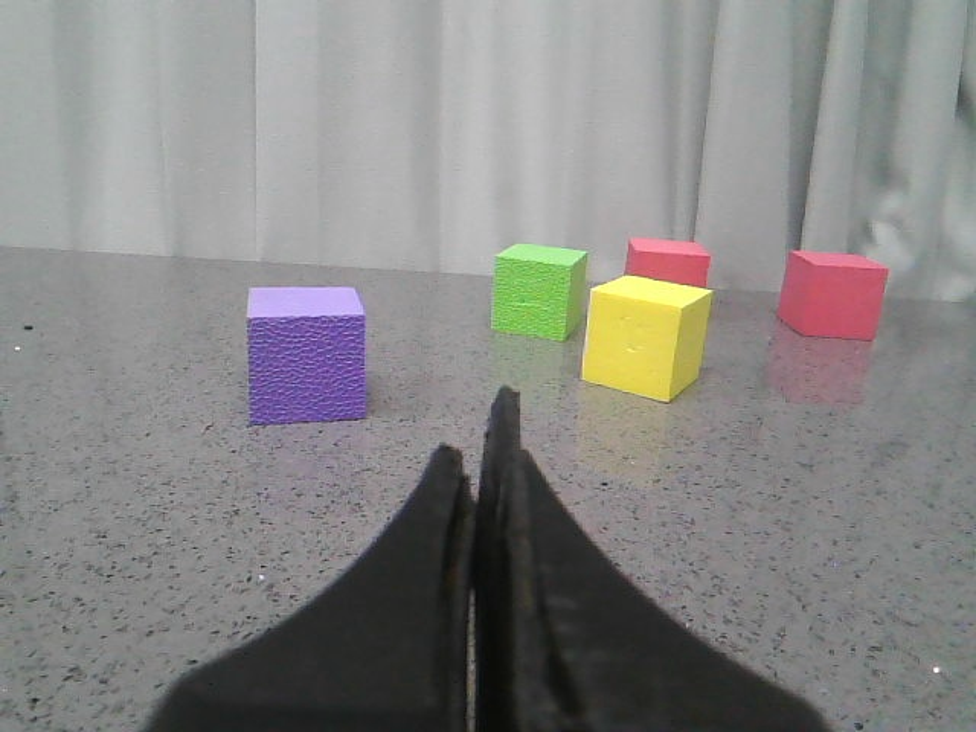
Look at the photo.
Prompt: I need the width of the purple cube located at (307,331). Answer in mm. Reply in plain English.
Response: For the purple cube located at (307,331), the width is 58 mm.

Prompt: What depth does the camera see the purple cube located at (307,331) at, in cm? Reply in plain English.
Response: The purple cube located at (307,331) lies at roughly 38.8 cm from the camera.

